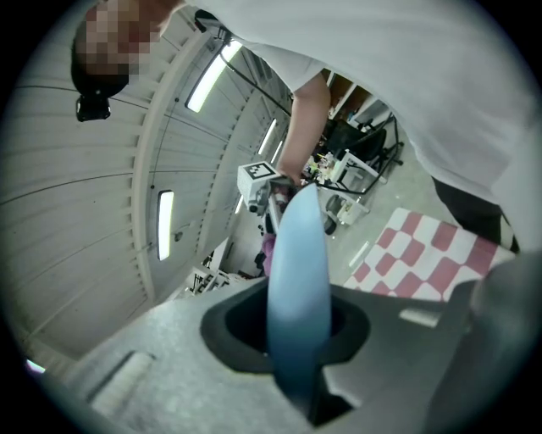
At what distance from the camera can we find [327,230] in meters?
2.666

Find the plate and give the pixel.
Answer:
[296,288]

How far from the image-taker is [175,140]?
1.425 m

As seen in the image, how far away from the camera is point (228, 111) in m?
2.047

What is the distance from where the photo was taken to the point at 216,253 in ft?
16.158

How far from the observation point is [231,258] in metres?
5.138

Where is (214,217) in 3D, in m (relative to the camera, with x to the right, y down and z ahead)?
(-1.960, 0.043, 3.770)

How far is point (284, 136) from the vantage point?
477.8 centimetres

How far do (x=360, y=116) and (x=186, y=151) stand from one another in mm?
3782

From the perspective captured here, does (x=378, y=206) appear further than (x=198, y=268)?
No

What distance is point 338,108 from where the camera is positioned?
8.120 ft

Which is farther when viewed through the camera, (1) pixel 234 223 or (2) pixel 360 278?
(1) pixel 234 223

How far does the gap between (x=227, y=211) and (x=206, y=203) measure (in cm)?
141.8

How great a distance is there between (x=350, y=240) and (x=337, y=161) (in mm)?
1281

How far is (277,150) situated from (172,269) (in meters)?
5.306

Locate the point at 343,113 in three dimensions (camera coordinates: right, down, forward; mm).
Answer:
(1769, -2765, 2660)

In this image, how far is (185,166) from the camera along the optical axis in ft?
6.114

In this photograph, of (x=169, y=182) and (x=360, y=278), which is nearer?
(x=360, y=278)
